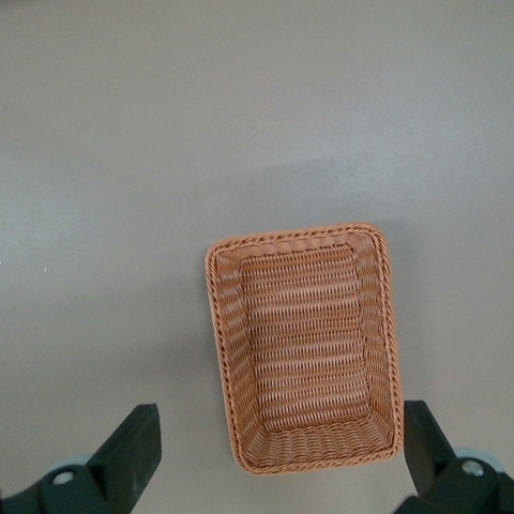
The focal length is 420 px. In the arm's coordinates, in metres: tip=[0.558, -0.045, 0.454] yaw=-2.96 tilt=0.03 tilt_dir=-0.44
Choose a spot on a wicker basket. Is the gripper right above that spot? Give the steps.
Wicker basket: pixel (301, 305)
Going straight down, the gripper lands at: (307, 270)
Gap right in the image ≈ -0.010 m
Gap up in the image ≈ -0.053 m
Image right, in the arm's axes = (cos(yaw), sin(yaw)) = (cos(-2.96), sin(-2.96)) = (-0.984, -0.181)
Image up, in the arm's axes = (-sin(yaw), cos(yaw)) = (0.181, -0.984)
Move = gap right × image right + gap up × image up = -0.010 × (-0.984, -0.181) + (-0.053) × (0.181, -0.984) = (0.000, 0.054) m
New position = tip + move = (0.558, -0.045) + (0.000, 0.054) = (0.558, 0.009) m
Length of the move = √(0.000² + 0.054²) = 0.054 m
Lined up (within 0.02 m)? 0.054 ≥ 0.02, so no
